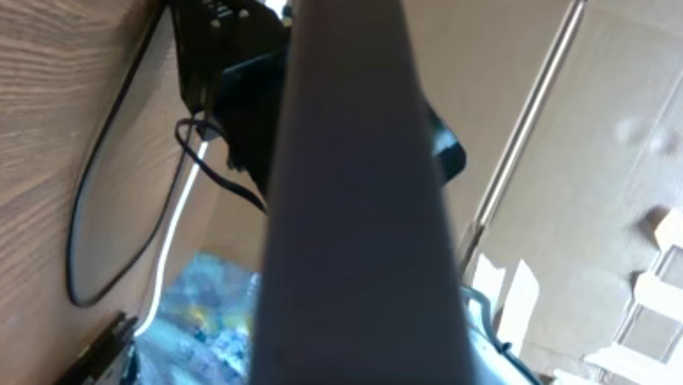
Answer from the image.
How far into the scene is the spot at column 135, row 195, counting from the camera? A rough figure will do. Approximately 19 in.
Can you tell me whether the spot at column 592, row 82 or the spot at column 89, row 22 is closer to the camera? The spot at column 89, row 22 is closest.
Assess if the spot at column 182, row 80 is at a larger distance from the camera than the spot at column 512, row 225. No.
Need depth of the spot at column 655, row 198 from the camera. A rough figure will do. Its depth is about 38 in.
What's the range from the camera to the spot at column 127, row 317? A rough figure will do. Looks like 24 in.
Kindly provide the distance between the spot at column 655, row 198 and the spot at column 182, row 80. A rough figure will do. About 34 in.
